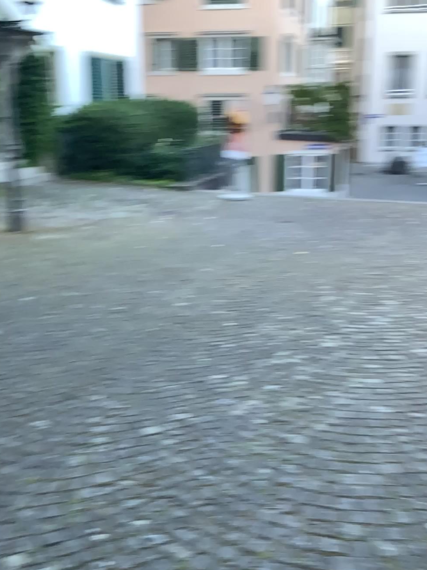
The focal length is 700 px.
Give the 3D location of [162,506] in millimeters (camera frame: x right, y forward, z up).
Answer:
(-190, 2642, -830)

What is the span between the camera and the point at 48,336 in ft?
16.1

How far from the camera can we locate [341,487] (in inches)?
111

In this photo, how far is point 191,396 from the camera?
3866 mm

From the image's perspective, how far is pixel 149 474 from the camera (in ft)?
9.56

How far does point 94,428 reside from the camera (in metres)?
3.40

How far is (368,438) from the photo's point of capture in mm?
3312

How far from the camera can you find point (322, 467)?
9.82ft

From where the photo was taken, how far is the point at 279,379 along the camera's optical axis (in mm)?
4157

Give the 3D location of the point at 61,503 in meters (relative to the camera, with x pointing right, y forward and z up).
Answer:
(-0.57, 2.67, -0.82)

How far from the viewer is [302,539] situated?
7.97 feet

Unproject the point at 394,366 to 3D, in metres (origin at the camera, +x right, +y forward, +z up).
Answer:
(1.15, 4.44, -0.52)
